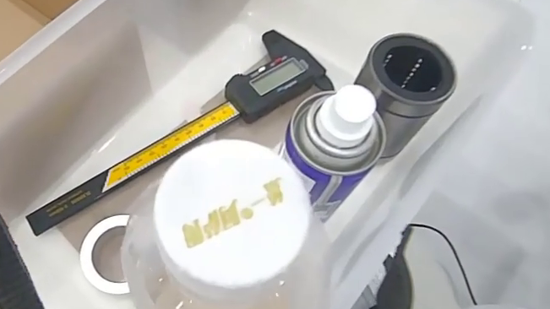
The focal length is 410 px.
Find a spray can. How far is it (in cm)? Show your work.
Pixel: (334, 142)
Edge pixels: (295, 111), (366, 173)
Size in the image = √((366 - 295)² + (173 - 111)²) = 94 px
Physical size ≈ 4.3 cm
Depth = focal length · physical size / size in the image = 410 · 4.3 / 94 = 18.8 cm
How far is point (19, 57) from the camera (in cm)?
19.7
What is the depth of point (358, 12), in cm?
27.3
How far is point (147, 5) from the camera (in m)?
0.245
